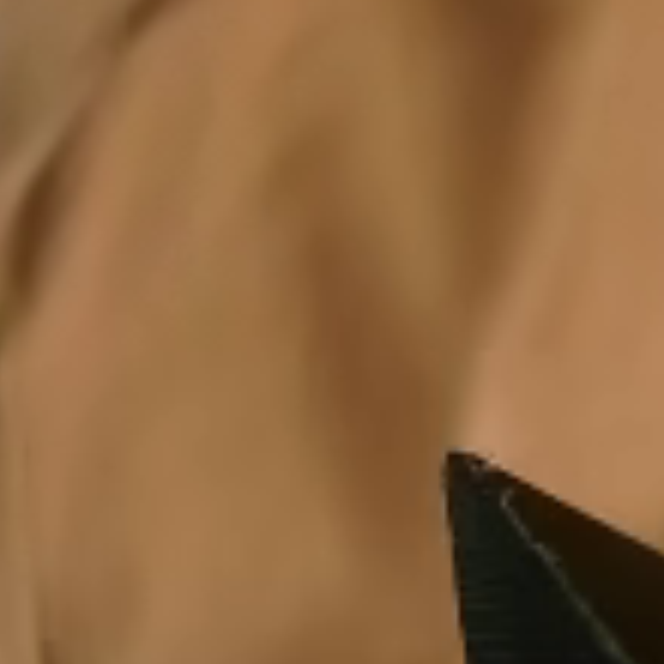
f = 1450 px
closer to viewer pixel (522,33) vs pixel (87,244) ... pixel (87,244)
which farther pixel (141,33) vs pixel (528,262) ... pixel (528,262)
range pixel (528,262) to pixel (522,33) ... 0.058 m
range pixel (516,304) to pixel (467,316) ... 0.015 m
